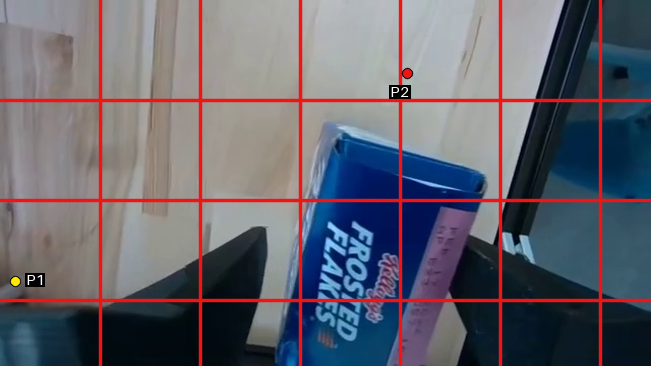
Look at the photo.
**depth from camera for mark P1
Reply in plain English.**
From the viewpoint of this photo, mark P1 is 214 millimetres away.

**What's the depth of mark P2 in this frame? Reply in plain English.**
In camera coordinates, mark P2 has a depth of 195 millimetres.

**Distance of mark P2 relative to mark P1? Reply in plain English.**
The Euclidean distance from mark P1 to mark P2 measures 283 millimetres.

